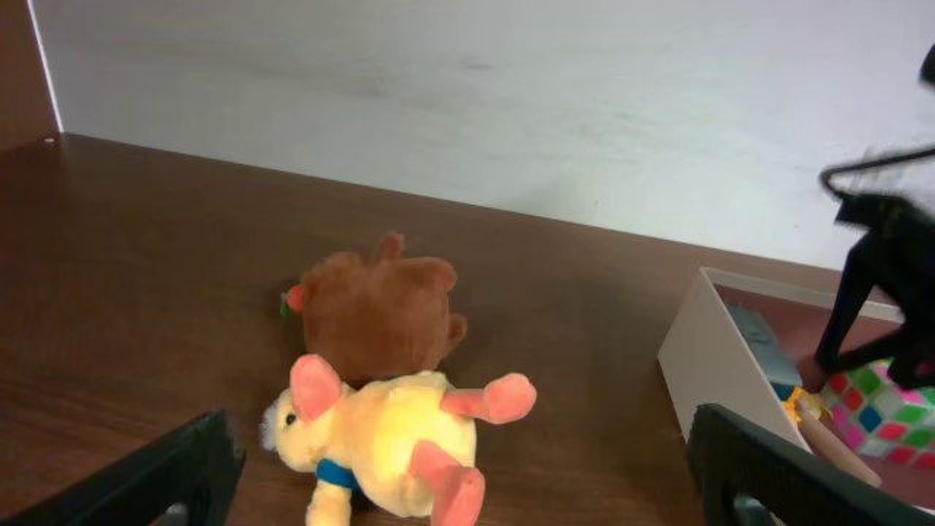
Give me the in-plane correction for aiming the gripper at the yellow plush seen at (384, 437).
left 1.5 inches; down 3.8 inches
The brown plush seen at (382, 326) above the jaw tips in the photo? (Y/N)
Y
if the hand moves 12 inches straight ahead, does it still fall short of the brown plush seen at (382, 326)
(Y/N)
N
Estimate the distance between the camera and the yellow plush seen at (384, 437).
8.6 inches
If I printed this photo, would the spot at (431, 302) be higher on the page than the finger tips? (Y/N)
Y
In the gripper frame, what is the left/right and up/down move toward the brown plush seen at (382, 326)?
left 2.1 inches; down 3.5 inches
